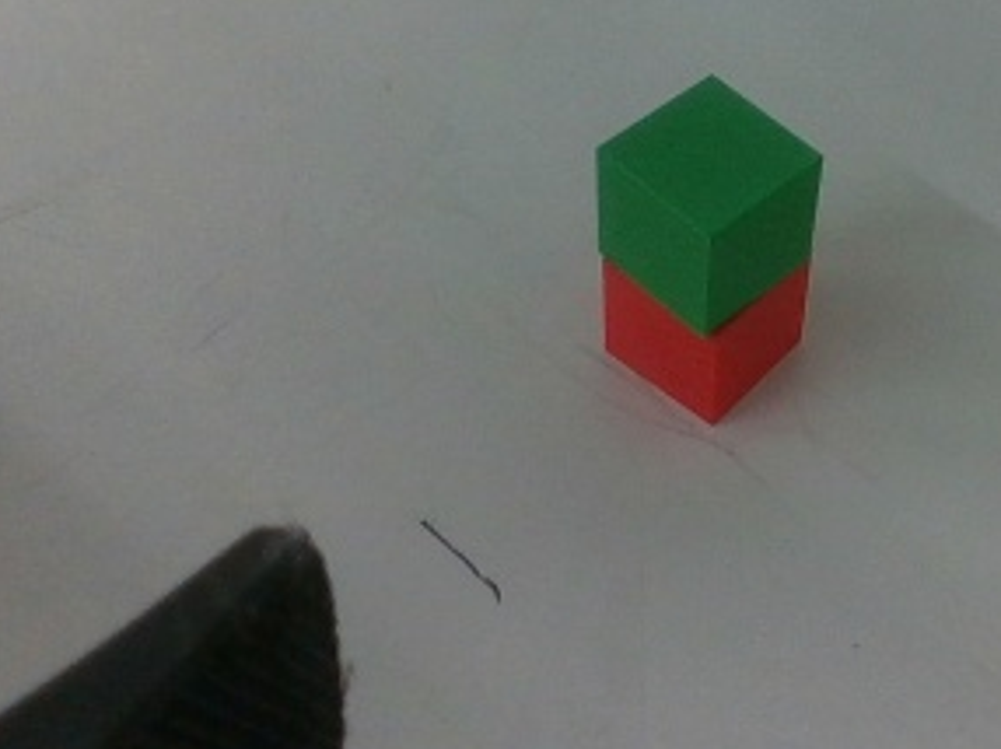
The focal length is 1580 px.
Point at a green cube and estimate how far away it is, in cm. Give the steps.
Location: (712, 176)
Endpoints: (639, 279), (773, 123)
Span in the image = sqrt((773 - 639)**2 + (279 - 123)**2) = 206 px
True span ~ 6.7 cm
Distance = focal length * true span / span in the image = 1580 * 6.7 / 206 = 51.4 cm
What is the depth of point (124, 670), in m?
0.09
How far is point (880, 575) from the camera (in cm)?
51.1
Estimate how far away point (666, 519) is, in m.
0.52
